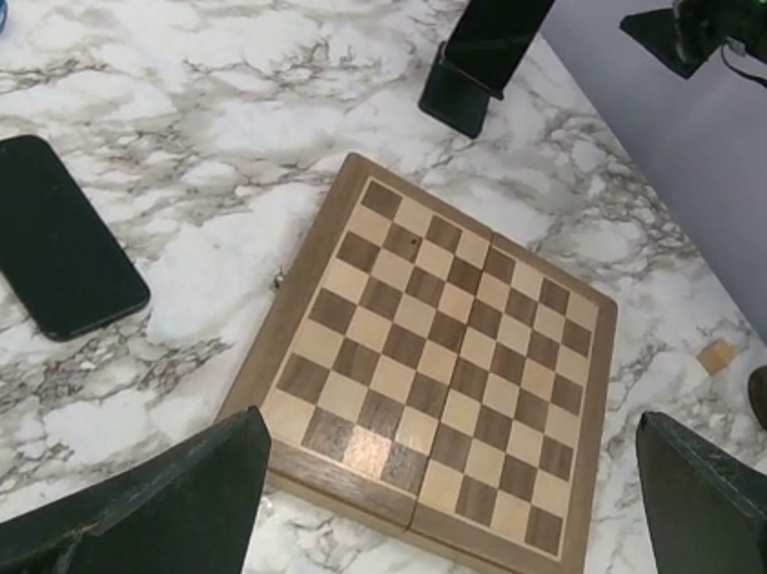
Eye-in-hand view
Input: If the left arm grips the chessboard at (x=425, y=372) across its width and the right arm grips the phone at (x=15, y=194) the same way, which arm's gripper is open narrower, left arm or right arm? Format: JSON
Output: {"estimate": "right arm"}
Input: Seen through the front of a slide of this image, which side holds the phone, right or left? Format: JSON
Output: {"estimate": "left"}
